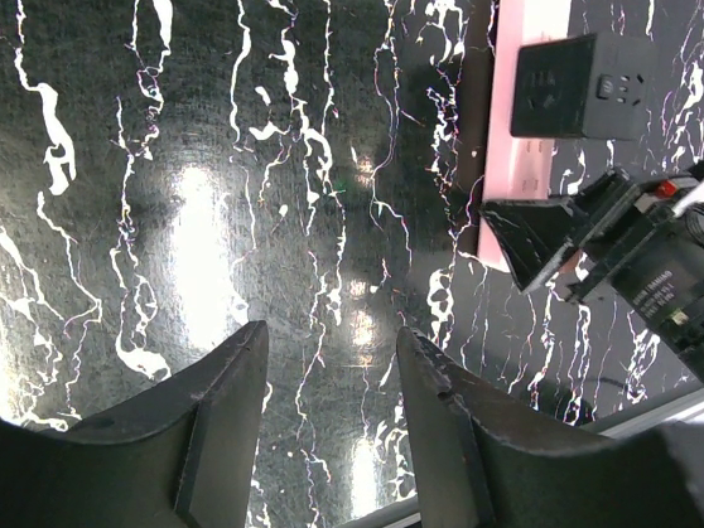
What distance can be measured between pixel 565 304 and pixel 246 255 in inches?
12.46

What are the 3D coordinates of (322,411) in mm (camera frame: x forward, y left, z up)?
(355, 22, -107)

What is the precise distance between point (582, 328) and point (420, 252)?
0.226m

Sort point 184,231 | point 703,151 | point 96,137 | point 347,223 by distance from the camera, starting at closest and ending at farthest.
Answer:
point 96,137 → point 184,231 → point 347,223 → point 703,151

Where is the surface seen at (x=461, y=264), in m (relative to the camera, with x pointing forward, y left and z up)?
(0.388, -0.085, 0.000)

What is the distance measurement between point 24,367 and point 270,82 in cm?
20.6

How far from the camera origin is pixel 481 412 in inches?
3.23

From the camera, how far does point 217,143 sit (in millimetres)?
276

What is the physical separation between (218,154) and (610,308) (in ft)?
1.378

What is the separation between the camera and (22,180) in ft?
0.768

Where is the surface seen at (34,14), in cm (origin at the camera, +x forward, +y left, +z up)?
(22.2, 14.6, 11.5)

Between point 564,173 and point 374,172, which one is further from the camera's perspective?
point 564,173

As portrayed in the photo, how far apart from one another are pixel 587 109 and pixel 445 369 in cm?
24.7

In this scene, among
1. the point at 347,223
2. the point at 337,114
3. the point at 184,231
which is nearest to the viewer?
the point at 184,231

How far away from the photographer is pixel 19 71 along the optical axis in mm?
224

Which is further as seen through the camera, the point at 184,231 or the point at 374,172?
the point at 374,172

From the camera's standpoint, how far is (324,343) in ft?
1.123

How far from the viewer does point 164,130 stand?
0.261m

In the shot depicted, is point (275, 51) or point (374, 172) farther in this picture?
point (374, 172)

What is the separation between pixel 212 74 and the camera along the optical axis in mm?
267

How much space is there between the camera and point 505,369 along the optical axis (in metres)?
0.445

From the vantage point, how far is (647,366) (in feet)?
1.867

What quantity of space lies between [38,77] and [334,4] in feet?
0.542
